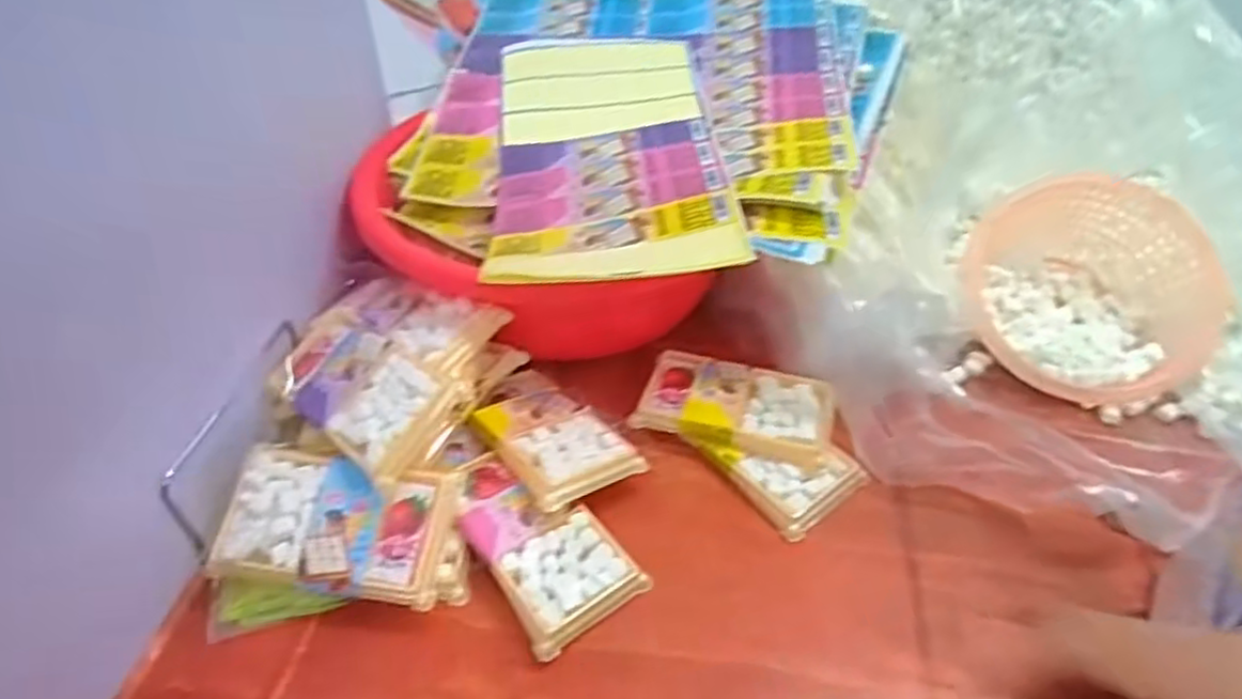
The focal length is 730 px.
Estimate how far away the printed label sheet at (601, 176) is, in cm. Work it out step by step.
Edges: (485, 257), (756, 257)
Physical size ≈ 21.7 cm
Size in pixels = 756 - 485 = 271 px
Distance = focal length * physical size / size in pixels = 730 * 21.7 / 271 = 58.5 cm
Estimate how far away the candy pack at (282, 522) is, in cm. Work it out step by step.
Edges: (225, 511), (446, 548)
Physical size ≈ 13.3 cm
Size in pixels = sqrt((446 - 225)^2 + (548 - 511)^2) = 224 px
Distance = focal length * physical size / size in pixels = 730 * 13.3 / 224 = 43.3 cm
